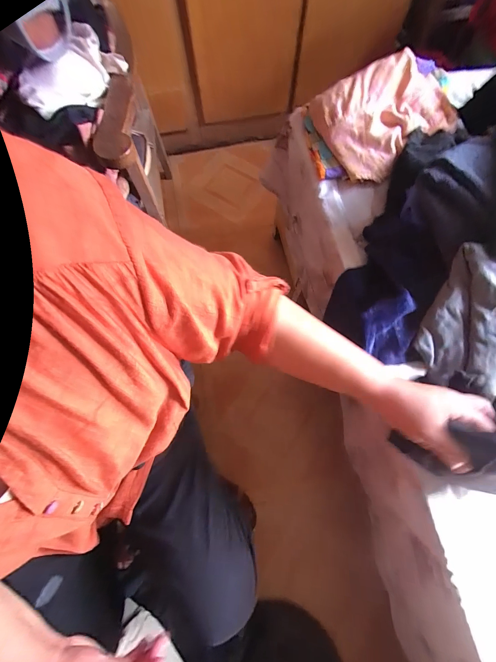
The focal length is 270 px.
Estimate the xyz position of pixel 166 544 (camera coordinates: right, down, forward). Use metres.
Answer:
(-0.120, 0.314, 0.400)

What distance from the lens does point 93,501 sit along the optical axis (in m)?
0.32

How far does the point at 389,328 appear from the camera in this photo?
47.3cm

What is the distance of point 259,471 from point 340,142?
3.055ft

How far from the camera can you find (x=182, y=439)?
0.49m

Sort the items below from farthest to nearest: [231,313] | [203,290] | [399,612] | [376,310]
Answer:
[399,612]
[376,310]
[231,313]
[203,290]

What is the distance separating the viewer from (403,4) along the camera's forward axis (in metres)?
0.99

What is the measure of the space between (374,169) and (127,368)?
2.165ft

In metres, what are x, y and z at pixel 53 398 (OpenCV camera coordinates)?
(-0.143, 0.050, 0.199)

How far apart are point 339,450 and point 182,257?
32.73 inches

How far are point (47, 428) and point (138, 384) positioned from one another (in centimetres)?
7.3

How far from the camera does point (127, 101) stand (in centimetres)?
51.6

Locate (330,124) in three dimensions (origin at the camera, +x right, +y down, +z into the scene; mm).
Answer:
(176, -440, 580)

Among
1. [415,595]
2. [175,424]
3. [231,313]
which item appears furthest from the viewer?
[415,595]

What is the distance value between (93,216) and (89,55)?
594 millimetres

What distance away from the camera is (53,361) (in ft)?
0.61

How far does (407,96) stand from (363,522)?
3.391 feet

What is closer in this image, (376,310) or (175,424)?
(175,424)

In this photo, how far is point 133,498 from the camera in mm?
432

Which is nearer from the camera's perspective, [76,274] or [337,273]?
[76,274]

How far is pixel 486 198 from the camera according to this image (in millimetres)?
426

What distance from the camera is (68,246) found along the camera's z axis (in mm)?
155

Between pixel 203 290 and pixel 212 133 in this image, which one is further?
pixel 212 133
